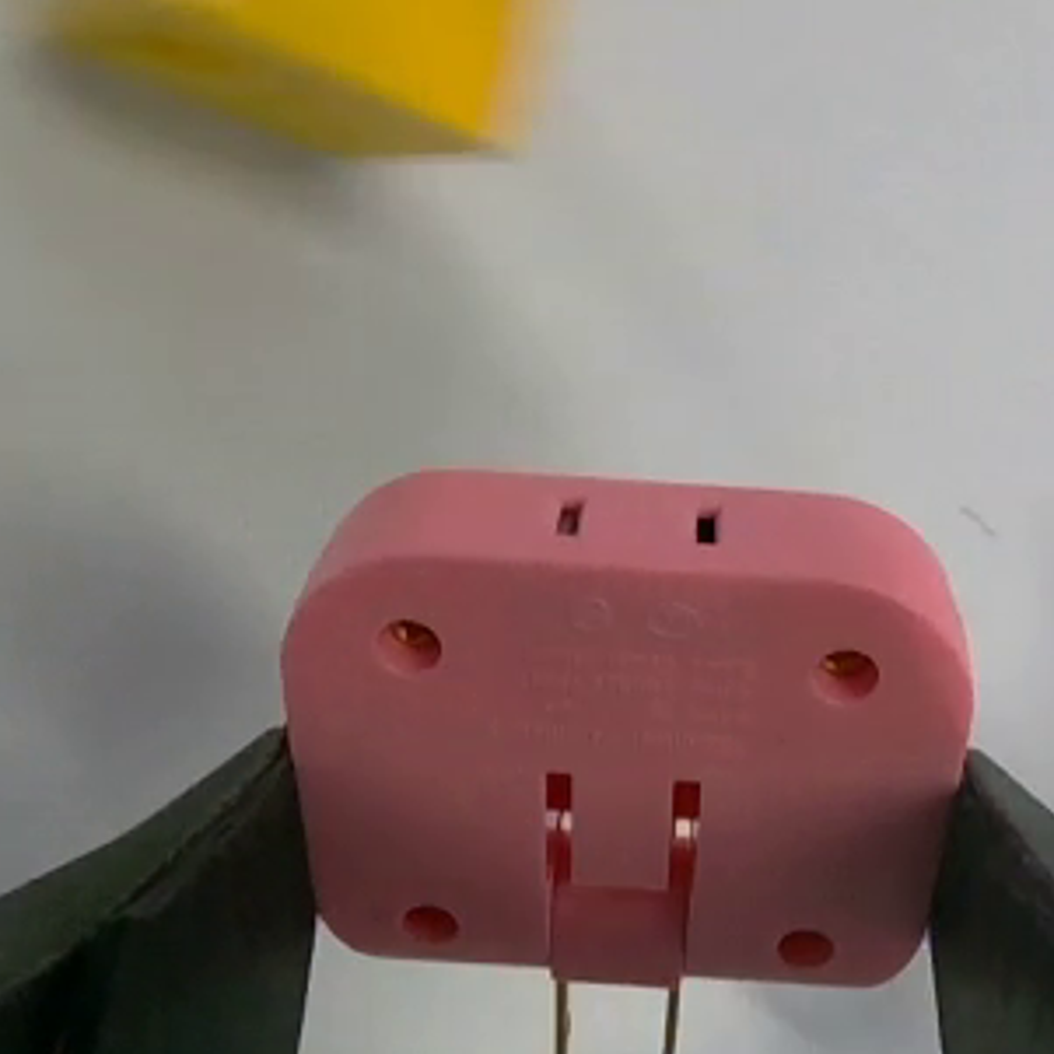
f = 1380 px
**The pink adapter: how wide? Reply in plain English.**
The pink adapter measures 6.2 centimetres across.

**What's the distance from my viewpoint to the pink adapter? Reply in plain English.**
From the viewpoint of this photo, the pink adapter is 12.6 centimetres away.

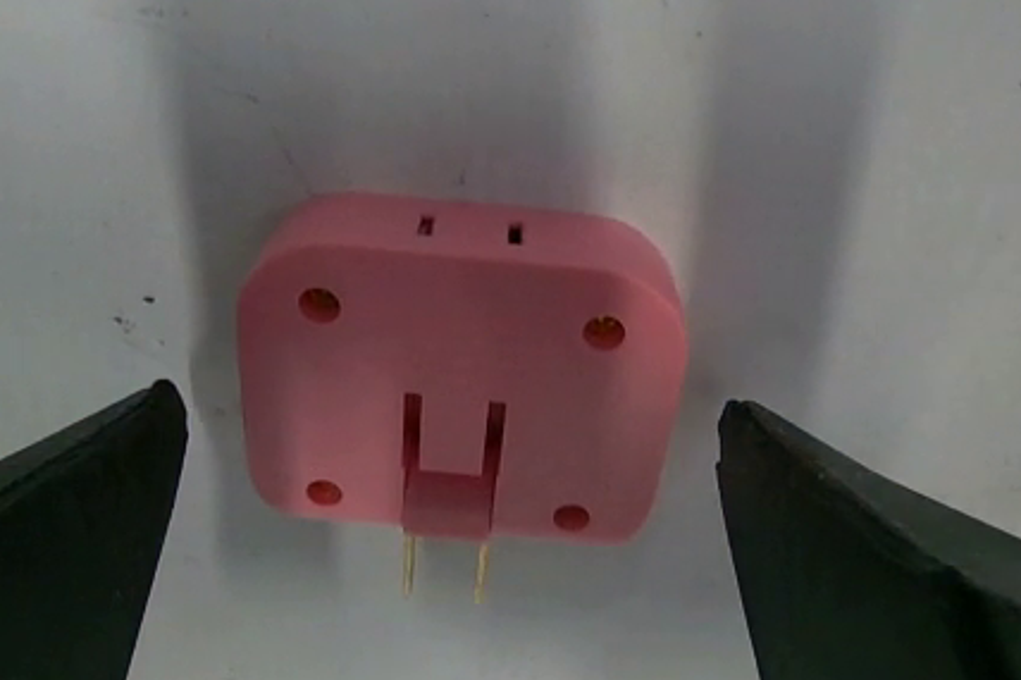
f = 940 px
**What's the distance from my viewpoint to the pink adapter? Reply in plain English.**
From the viewpoint of this photo, the pink adapter is 13.3 centimetres away.

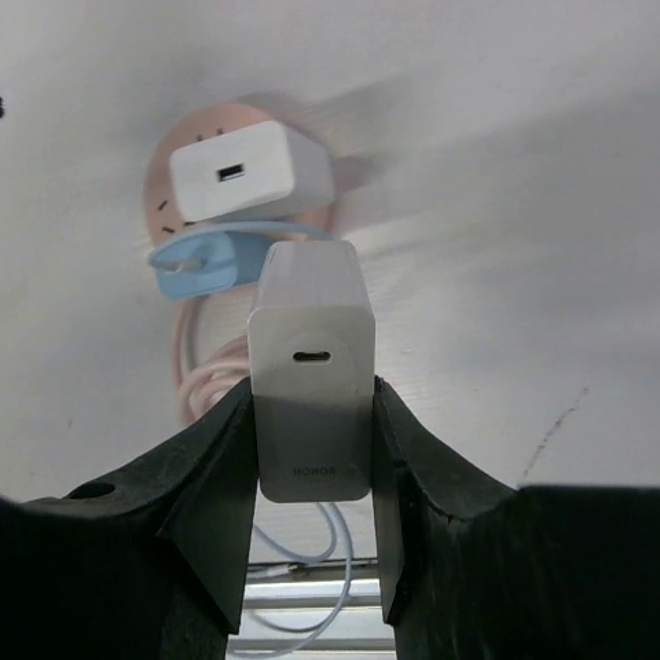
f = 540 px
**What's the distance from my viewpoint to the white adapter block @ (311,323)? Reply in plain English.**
From the viewpoint of this photo, the white adapter block @ (311,323) is 11.8 centimetres away.

